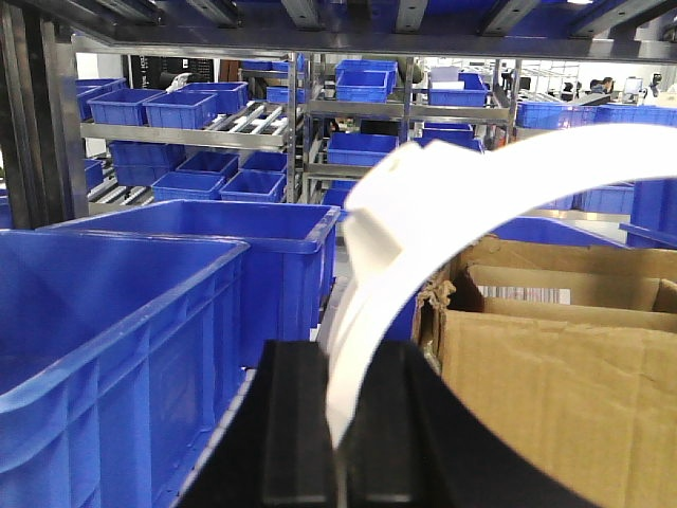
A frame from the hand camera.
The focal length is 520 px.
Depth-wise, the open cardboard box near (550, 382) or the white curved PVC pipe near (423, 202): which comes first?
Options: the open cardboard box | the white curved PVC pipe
the white curved PVC pipe
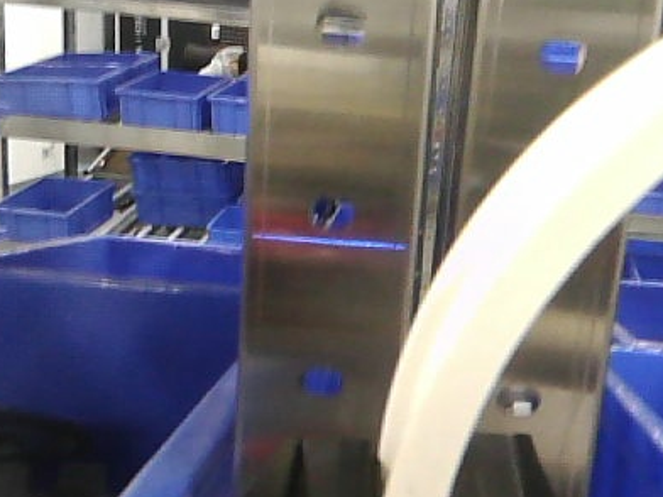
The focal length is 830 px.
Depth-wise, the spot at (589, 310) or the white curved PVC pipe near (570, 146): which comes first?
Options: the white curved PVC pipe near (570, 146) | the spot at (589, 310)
the white curved PVC pipe near (570, 146)
